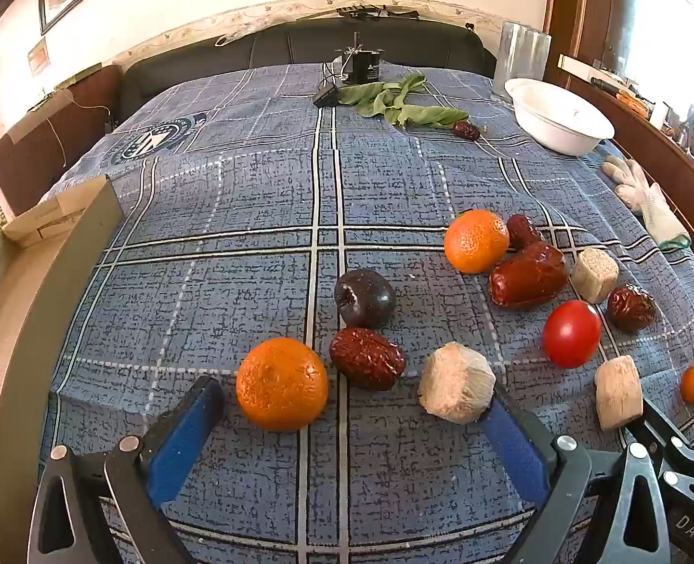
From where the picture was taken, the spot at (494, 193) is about 17.5 cm away.
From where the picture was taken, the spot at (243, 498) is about 8.2 cm away.
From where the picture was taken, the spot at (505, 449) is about 7.5 cm away.
